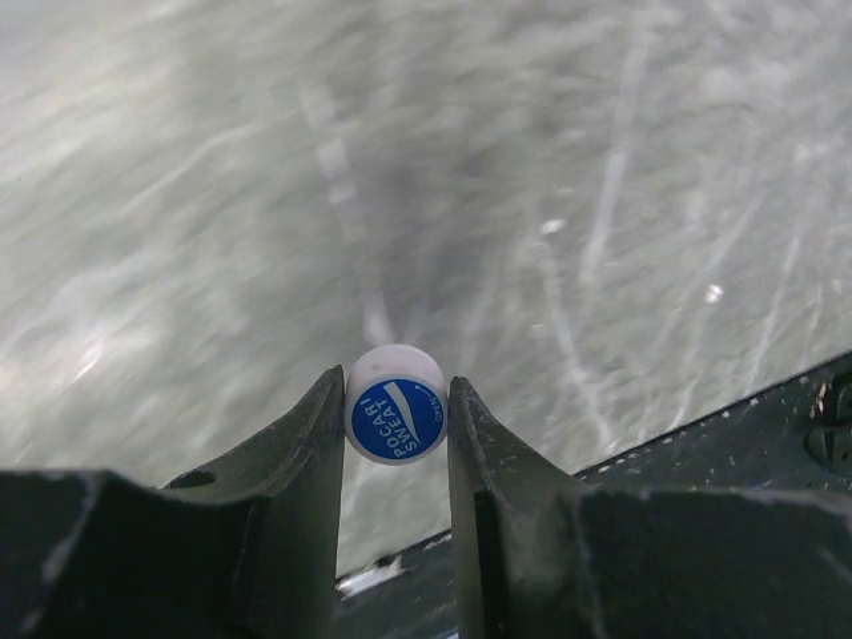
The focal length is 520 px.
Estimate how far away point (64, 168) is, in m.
0.17
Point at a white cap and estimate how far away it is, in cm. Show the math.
Position in the image: (394, 386)
Opposite edges: (346, 404), (446, 404)
Size in the image = 446 - 346 = 100 px
True size: about 2.5 cm
Distance from the camera = focal length * true size / size in the image = 520 * 2.5 / 100 = 13.0 cm
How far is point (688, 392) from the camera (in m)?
0.28
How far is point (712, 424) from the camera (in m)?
0.30
